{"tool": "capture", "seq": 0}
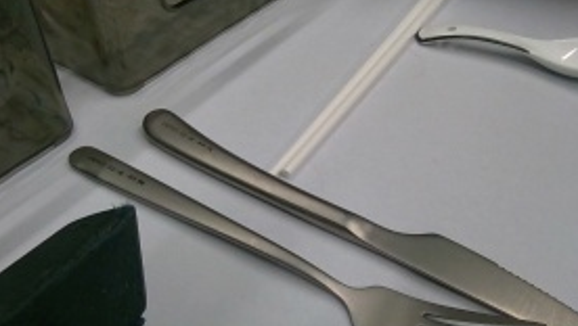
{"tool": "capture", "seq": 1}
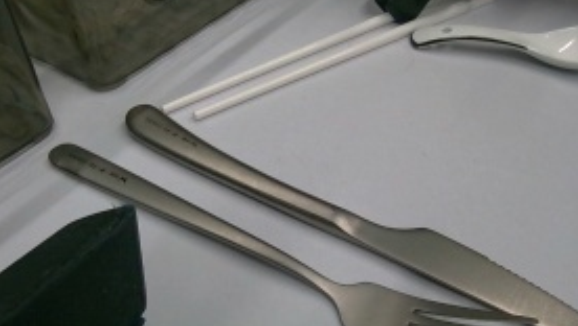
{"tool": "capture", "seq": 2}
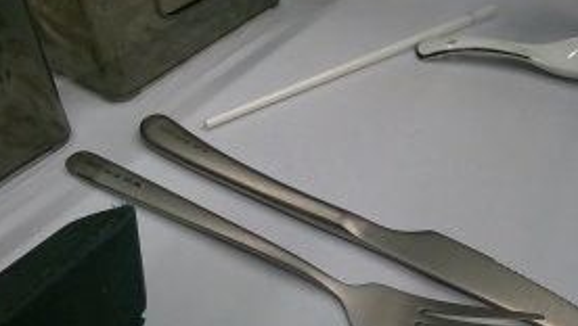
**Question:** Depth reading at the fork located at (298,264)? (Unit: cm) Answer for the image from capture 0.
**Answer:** 16.9 centimeters

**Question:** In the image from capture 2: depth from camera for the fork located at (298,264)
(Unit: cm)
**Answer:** 16.8 centimeters

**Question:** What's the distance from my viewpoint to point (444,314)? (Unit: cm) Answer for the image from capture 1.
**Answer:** 15.5 centimeters

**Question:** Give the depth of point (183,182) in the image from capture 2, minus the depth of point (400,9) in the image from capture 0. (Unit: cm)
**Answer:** -12.0 centimeters

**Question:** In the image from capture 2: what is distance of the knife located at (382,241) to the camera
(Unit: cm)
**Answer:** 17.7 centimeters

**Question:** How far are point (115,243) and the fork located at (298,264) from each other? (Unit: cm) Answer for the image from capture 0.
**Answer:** 10.4 centimeters

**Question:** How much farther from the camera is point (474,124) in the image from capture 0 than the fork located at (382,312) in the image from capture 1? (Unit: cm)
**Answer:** 8.3 centimeters

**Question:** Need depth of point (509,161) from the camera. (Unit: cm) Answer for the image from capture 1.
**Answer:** 21.5 centimeters

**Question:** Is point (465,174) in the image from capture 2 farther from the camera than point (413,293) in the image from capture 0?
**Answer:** yes

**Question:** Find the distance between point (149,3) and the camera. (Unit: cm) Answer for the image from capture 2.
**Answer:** 22.3 centimeters

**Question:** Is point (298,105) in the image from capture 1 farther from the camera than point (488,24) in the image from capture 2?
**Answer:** no

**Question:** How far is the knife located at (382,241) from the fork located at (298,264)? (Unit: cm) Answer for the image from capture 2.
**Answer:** 3.5 centimeters

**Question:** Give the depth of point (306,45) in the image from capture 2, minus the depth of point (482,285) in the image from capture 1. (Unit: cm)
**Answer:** 12.5 centimeters

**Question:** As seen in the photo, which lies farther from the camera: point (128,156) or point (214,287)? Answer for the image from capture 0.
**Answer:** point (128,156)

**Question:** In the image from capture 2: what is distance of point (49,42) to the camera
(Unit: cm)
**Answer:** 23.3 centimeters

